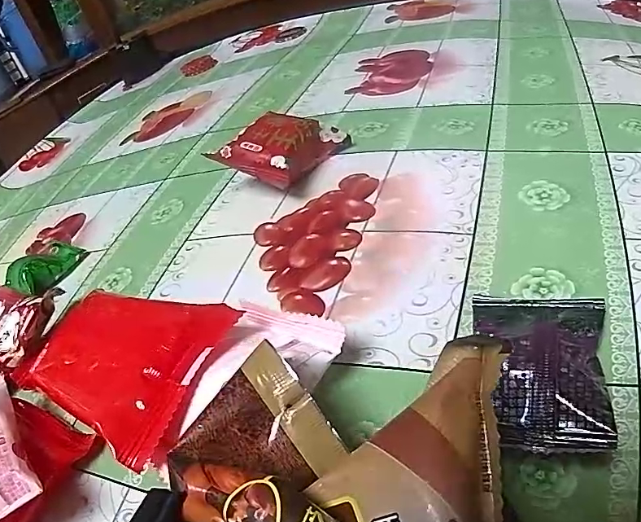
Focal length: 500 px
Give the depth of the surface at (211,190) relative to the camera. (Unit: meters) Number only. 0.286
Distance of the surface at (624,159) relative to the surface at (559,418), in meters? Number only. 0.156
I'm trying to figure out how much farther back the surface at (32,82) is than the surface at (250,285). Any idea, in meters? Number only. 1.235
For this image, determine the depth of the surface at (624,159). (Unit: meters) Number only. 0.206
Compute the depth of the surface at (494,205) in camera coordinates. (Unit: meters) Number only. 0.202
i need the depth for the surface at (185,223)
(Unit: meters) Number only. 0.266
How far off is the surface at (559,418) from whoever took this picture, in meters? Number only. 0.111
